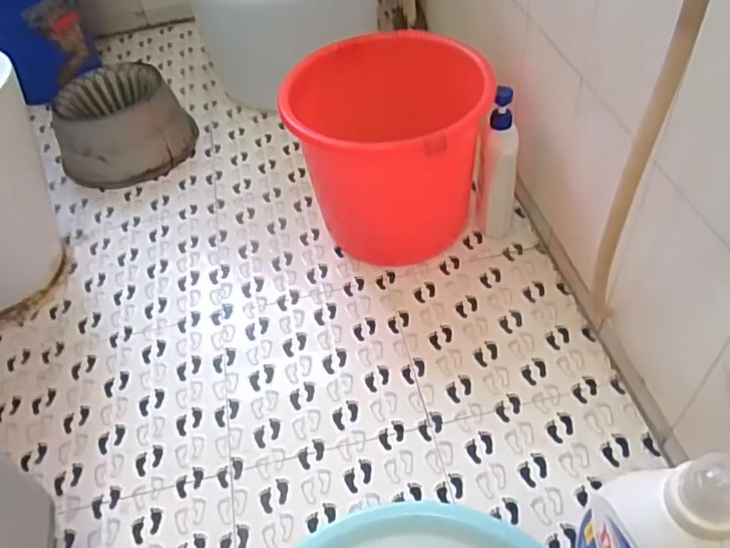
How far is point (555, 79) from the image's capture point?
911 millimetres

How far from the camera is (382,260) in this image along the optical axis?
44.47 inches

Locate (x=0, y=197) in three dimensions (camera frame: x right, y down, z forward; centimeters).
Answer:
(-61.7, -13.0, 103.3)

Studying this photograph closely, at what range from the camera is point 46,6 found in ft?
4.787

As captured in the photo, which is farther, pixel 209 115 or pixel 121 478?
pixel 209 115

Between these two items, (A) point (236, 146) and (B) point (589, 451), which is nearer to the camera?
(B) point (589, 451)

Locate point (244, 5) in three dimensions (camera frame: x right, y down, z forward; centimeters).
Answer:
(-28.7, -63.8, 144.9)

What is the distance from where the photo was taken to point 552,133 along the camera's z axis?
3.189ft

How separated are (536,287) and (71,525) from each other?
804 millimetres

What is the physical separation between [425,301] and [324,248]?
23.3 cm

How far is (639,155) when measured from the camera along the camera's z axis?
0.568 metres

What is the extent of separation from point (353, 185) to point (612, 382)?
517 millimetres

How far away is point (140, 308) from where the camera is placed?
1110 millimetres

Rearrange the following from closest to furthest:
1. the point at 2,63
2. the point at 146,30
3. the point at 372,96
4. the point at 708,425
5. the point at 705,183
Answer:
the point at 705,183 → the point at 708,425 → the point at 2,63 → the point at 372,96 → the point at 146,30

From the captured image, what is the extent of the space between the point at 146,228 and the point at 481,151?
0.688 m

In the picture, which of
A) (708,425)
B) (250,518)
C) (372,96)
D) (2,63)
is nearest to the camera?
(708,425)

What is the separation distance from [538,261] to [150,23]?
4.450ft

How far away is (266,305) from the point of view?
1.073 metres

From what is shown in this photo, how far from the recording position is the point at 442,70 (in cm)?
102.7

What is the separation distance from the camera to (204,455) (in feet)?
2.987

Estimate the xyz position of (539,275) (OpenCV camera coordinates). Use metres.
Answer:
(0.302, 0.003, 1.053)

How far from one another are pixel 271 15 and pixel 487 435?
3.674 feet
